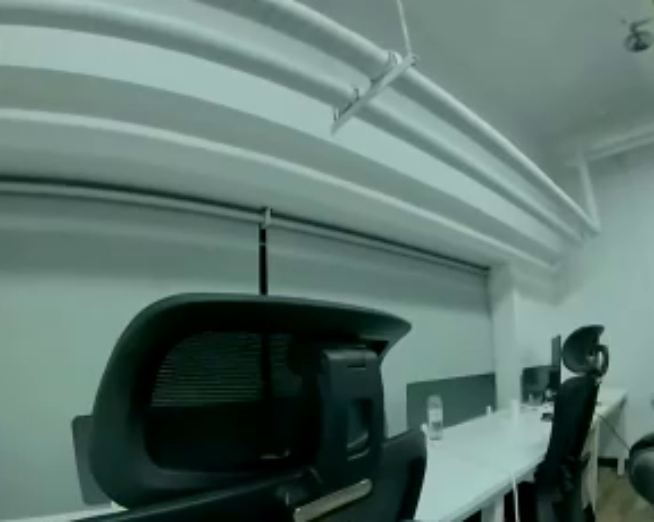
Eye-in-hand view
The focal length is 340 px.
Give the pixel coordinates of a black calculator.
Can't see any black calculator.
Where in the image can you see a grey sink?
Grey sink not visible.
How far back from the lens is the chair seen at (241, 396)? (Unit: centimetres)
26 cm.
